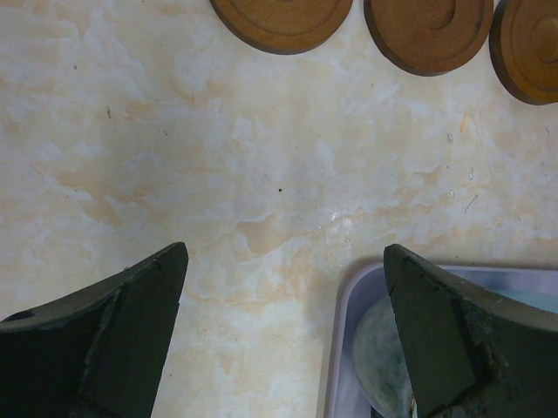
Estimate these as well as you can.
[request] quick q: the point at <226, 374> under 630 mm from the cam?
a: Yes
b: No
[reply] a
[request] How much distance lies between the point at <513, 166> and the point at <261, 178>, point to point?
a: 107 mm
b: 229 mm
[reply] b
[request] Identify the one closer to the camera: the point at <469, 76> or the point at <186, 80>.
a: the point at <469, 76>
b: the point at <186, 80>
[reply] b
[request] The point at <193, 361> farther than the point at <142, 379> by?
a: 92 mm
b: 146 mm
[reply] b
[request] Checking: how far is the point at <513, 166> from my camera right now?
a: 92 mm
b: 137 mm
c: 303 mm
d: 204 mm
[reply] c
